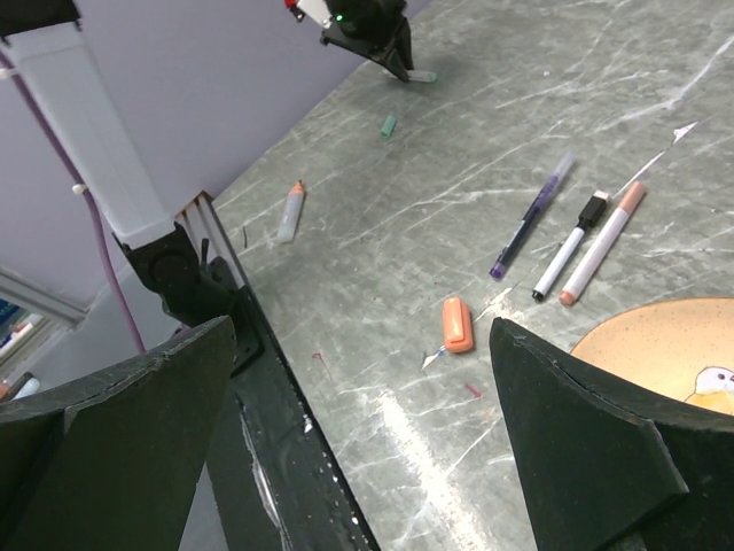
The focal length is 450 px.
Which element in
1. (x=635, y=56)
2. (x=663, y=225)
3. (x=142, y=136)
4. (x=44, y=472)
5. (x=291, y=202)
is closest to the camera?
(x=44, y=472)

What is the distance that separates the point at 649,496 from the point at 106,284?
86.3cm

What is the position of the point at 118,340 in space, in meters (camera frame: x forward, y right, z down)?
(0.661, -0.380, 0.099)

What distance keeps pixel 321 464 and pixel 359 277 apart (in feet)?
0.629

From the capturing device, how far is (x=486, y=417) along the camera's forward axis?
1.135 feet

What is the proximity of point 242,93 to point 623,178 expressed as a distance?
571 millimetres

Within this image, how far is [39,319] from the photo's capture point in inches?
32.74

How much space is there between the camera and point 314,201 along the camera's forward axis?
60.4cm

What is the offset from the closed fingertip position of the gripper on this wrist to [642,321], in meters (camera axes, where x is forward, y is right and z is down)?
(0.155, 0.187, 0.015)

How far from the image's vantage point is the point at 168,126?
0.689m

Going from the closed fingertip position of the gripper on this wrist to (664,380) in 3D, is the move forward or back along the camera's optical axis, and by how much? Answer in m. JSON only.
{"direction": "forward", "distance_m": 0.142}

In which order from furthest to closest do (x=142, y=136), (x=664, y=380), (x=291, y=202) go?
(x=142, y=136) → (x=291, y=202) → (x=664, y=380)

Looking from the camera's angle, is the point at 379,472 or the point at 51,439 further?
the point at 379,472

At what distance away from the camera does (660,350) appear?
29.8 cm

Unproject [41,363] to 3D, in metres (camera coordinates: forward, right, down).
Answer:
(0.741, -0.556, 0.150)

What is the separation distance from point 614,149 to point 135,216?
45.7 centimetres

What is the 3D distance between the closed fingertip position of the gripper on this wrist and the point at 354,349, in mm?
300

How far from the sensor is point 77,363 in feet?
2.250

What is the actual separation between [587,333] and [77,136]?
0.438 m

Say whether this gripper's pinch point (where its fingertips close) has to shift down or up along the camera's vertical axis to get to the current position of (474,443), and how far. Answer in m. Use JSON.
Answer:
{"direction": "down", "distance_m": 0.111}

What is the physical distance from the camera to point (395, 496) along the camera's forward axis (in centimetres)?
34.9

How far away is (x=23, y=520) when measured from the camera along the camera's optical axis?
0.217 ft

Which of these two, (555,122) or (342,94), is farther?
(342,94)

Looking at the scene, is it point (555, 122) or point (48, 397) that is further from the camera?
point (555, 122)

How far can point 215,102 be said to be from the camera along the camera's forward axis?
2.295 feet

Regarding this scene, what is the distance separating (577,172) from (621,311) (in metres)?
0.150

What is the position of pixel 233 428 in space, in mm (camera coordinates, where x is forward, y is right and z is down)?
(459, -146, 159)
